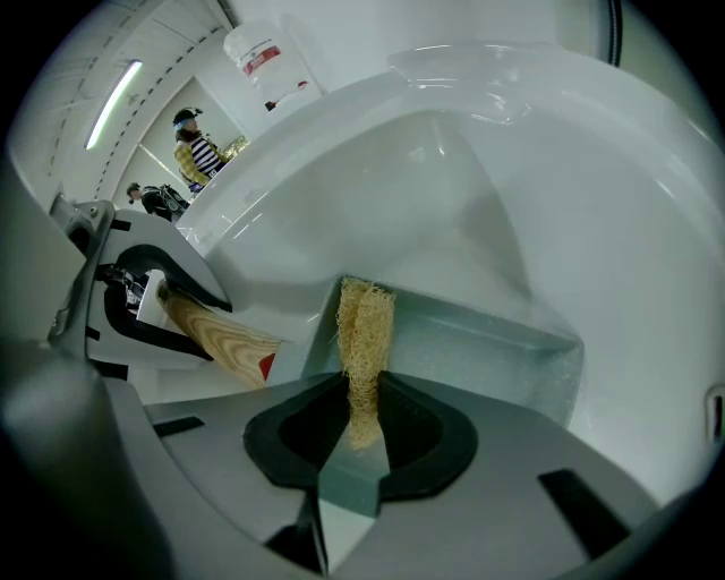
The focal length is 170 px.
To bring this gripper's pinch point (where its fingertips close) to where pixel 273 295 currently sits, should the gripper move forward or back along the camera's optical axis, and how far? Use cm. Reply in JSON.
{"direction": "forward", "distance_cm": 4.8}

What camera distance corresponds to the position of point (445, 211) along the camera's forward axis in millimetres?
155

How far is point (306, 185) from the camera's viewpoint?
0.115 meters

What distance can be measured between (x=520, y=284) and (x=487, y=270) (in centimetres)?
3.3

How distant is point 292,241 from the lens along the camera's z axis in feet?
0.448

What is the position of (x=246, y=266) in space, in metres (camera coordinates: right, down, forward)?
(-0.104, -0.020, 0.134)

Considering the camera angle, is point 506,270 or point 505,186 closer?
point 505,186

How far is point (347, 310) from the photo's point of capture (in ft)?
0.365

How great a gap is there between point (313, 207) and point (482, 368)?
0.188m

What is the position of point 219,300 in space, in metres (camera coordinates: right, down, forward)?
(-0.115, 0.009, 0.113)

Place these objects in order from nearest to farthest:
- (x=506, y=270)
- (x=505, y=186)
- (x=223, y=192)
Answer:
(x=505, y=186), (x=506, y=270), (x=223, y=192)

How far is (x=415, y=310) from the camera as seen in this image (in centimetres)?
12.9

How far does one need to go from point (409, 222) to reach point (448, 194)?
4.7 centimetres

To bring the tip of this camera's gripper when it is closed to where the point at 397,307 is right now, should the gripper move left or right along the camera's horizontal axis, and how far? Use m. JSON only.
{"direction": "right", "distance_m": 0.034}

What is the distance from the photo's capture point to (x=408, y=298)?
11.5 centimetres

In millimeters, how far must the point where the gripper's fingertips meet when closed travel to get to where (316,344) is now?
29

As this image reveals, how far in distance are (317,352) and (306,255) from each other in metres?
0.084

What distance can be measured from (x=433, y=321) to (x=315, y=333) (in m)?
0.091

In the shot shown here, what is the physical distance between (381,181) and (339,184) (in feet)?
0.118

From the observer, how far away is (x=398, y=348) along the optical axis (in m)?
0.130

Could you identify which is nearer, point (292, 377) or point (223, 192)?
point (292, 377)

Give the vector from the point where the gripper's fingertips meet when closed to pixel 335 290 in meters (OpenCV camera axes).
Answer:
(-0.012, -0.052, 0.011)

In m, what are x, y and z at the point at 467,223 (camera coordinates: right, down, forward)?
(0.104, -0.066, 0.150)

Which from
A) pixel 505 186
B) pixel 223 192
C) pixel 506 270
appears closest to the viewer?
pixel 505 186

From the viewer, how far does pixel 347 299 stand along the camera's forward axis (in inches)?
4.43

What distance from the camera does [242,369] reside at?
9.8cm
